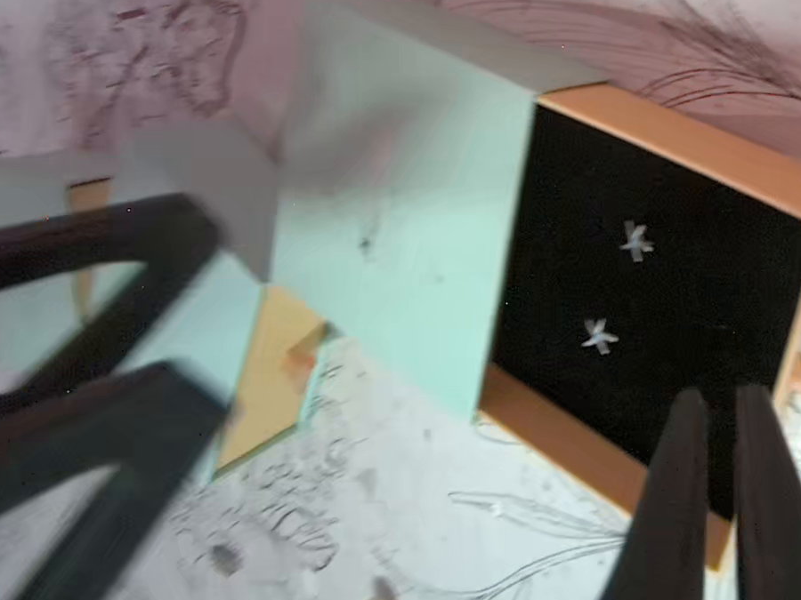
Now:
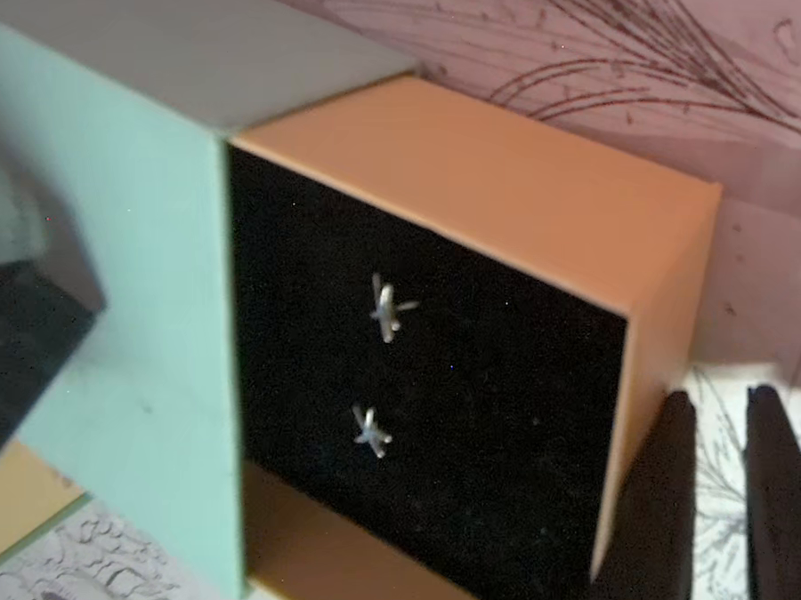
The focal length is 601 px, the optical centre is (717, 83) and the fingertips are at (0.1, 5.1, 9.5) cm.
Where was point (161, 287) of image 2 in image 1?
[468, 191]
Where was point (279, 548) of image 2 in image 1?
[504, 402]
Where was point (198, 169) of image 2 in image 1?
[515, 114]
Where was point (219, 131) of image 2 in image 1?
[532, 92]
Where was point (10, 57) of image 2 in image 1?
[404, 51]
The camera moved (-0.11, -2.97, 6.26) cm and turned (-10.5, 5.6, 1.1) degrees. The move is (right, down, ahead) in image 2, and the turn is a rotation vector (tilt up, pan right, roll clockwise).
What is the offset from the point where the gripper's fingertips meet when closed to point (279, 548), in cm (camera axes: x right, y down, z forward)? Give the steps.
In image 1: (504, 402)
Lens distortion: small
Without the rotation = (504, 402) rotated by (10.5, -5.6, -1.1) degrees = (460, 285)
Shift in y = 285 − 548 = -263 px
Pixels from centre = 285 − 83 = 202 px
Depth = (focal length × move down − pixels from centre × move ahead) ÷ shift = (601 × (-2.97) − 202 × 6.26) ÷ (-263) = (-1784.97 − 1264.52) ÷ (-263) = -3049.49 ÷ (-263) = 11.6 cm
Right of the camera ≈ -8.5 cm
Down from the camera ≈ 8.4 cm
From the fingertips = (right, down, depth) − fingertips = (-8.5, 8.4, 11.6) − (0.1, 5.1, 9.5) = (-8.6, 3.3, 2.1) cm
If I closed now, would that point be between the fingertips? no
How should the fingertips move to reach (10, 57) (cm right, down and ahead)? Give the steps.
In image 1: (404, 51)
Lens distortion: small
Without the rotation = (404, 51) rotated by (10.5, -5.6, -1.1) degrees = (313, -60)
Shift in x = 313 − 10 = 303 px
Pixels from centre = 313 − 717 = -404 px
Depth = (focal length × move right − pixels from centre × move ahead) ÷ shift = (601 × (-0.11) − (-404) × 6.26) ÷ 303 = (-66.11 − (-2529.04)) ÷ 303 = 2462.93 ÷ 303 = 8.1 cm
Right of the camera = (x − centre x) × depth ÷ focal length = (10 − 717) × 8.1 ÷ 601 = -9.5 cm
Down from the camera = (y − centre y) × depth ÷ focal length = (57 − 83) × 8.1 ÷ 601 = -0.4 cm
From the fingertips = (right, down, depth) − fingertips = (-9.5, -0.4, 8.1) − (0.1, 5.1, 9.5) = (-9.6, -5.5, -1.4) cm
If I closed now, would that point be between the fingertips? no
